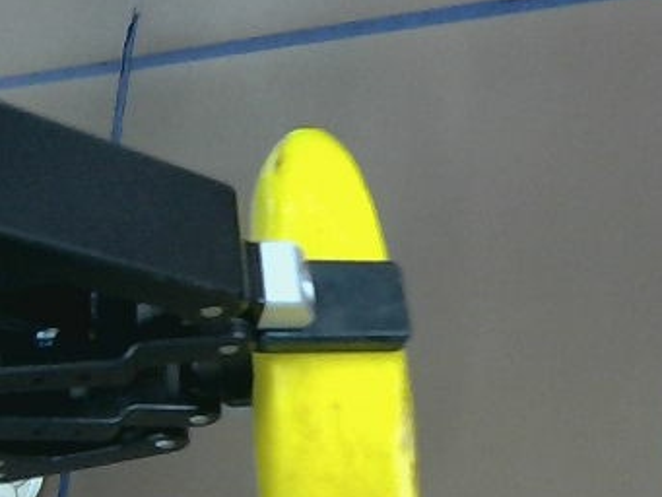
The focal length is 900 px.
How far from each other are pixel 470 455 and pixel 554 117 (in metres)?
0.18

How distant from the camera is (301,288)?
21.3 centimetres

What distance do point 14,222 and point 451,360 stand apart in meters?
0.32

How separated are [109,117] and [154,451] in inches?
17.59

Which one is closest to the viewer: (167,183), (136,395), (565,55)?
(167,183)

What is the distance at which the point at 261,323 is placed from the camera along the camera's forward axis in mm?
214

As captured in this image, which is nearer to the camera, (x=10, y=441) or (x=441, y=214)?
(x=10, y=441)

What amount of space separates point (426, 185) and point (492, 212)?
0.04m

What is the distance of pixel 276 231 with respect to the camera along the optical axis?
0.24m

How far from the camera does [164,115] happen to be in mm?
618

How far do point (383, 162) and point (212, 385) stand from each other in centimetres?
29.8

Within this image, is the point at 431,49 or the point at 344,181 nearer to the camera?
the point at 344,181

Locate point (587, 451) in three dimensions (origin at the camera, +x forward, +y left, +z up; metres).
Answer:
(0.412, -0.120, -0.095)

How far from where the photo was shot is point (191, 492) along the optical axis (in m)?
0.54

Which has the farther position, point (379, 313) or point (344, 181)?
point (344, 181)

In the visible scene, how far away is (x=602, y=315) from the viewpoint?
42.1cm

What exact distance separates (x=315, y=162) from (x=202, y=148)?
0.35 metres

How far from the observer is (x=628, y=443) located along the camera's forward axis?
40.2 centimetres

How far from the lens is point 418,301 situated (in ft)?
1.57

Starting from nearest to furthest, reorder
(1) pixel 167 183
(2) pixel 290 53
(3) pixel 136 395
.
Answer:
1. (1) pixel 167 183
2. (3) pixel 136 395
3. (2) pixel 290 53

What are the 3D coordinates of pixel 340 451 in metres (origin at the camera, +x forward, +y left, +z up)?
(0.217, -0.002, -0.050)

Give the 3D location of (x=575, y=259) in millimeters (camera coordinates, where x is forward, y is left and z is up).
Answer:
(434, -119, -5)

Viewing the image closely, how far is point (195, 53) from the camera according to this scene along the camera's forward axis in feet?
2.01
